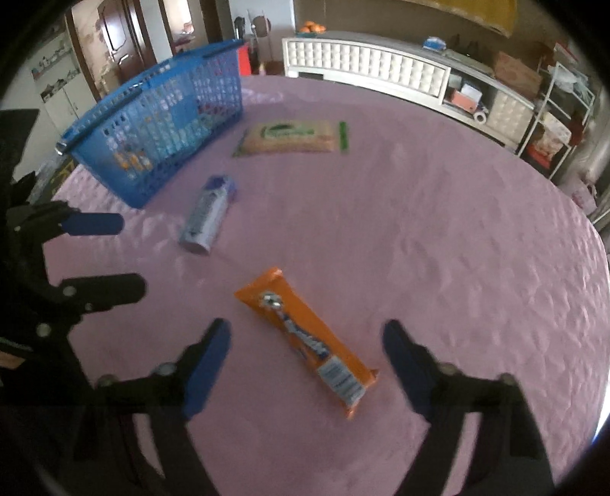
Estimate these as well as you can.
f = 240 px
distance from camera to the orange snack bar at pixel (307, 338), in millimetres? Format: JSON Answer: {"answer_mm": 132}
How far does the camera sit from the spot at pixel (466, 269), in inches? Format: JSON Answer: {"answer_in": 6.5}
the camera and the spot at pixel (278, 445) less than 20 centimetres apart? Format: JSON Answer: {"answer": true}
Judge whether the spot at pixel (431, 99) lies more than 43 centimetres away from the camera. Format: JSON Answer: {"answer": true}
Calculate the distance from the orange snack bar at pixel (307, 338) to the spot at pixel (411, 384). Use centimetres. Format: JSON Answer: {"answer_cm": 7.1}
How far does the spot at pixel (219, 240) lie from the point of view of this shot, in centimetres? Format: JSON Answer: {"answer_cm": 18.9}
